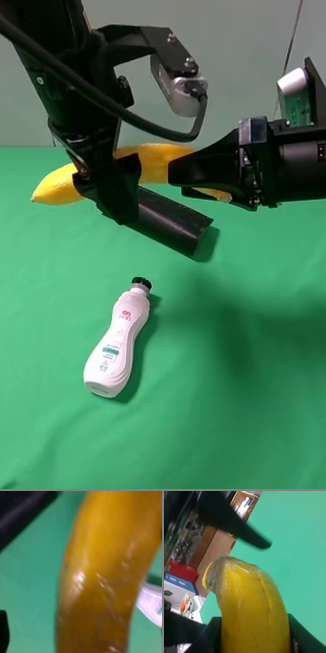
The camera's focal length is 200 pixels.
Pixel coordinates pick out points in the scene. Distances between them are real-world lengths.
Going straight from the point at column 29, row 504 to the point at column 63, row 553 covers 7.5 centimetres.
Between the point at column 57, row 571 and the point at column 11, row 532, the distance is 7.8 centimetres.
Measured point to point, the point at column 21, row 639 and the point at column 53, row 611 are 6.3 centimetres apart.
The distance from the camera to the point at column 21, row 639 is 29.8 centimetres.
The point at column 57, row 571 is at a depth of 28.2 centimetres.
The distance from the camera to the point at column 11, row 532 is 25.0 centimetres.
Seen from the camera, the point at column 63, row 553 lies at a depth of 27.8 centimetres.
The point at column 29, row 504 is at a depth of 24.1 centimetres.
